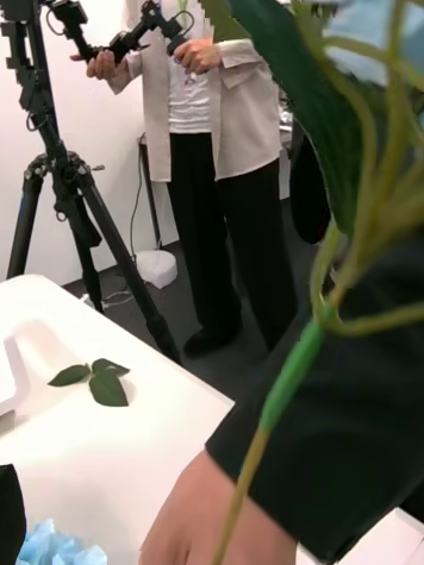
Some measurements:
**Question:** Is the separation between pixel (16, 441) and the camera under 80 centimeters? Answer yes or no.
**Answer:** yes

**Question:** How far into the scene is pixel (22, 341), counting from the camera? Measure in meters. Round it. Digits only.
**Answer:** 0.79

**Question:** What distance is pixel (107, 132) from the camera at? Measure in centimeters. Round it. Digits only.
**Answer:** 231

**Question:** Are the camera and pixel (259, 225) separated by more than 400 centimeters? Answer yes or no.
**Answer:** no

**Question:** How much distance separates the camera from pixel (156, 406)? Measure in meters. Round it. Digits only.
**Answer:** 0.62

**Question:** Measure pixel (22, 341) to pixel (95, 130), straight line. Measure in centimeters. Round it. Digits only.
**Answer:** 172

